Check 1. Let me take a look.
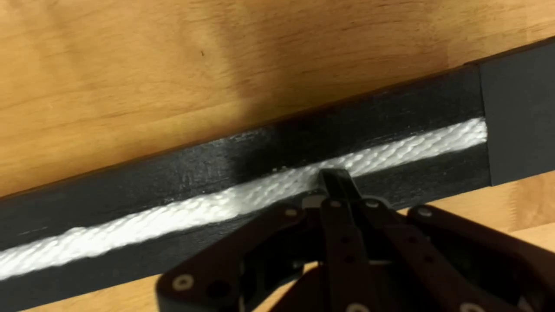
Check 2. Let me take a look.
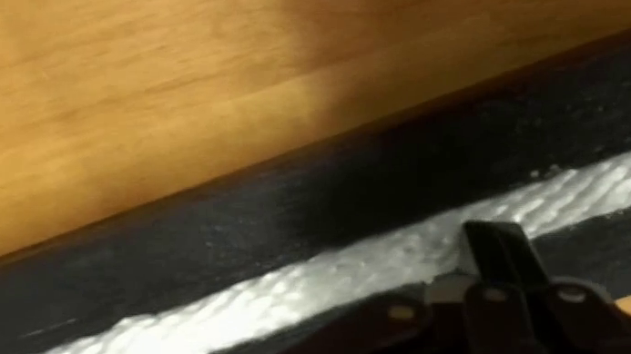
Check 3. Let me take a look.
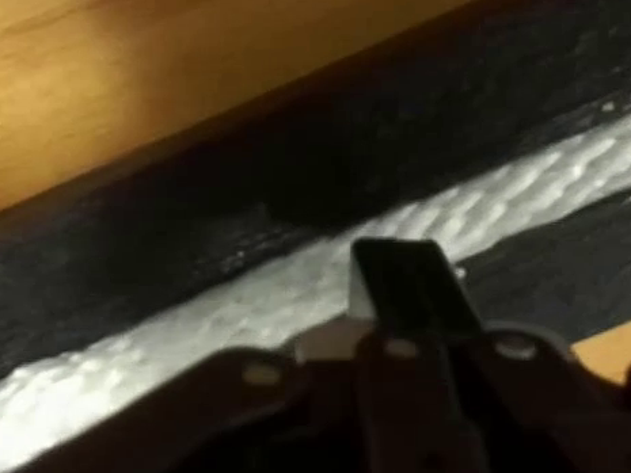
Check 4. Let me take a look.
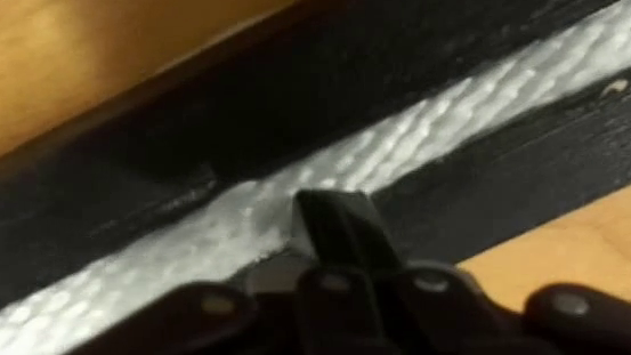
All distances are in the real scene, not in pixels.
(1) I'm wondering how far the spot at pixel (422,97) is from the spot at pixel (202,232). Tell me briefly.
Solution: ~5.4 cm
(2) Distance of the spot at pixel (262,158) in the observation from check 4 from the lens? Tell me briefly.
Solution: Estimated at 17.6 cm.
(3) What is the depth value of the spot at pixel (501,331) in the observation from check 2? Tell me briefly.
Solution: About 11.0 cm.
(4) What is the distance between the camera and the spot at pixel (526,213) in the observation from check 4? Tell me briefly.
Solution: Estimated at 19.5 cm.
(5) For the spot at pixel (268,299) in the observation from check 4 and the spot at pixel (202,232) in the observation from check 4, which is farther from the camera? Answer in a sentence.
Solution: The spot at pixel (202,232) in the observation from check 4 is further away.
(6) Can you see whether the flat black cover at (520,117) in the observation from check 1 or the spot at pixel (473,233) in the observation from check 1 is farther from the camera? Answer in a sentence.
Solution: The more distant is the flat black cover at (520,117) in the observation from check 1.
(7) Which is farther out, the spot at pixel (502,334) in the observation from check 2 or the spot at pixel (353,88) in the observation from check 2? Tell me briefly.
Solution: the spot at pixel (353,88) in the observation from check 2
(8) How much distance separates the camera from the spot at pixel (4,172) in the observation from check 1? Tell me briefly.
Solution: 21.9 cm or so.
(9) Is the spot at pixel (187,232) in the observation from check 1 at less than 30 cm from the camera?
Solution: yep
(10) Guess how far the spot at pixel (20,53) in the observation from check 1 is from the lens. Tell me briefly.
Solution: About 19.3 cm.
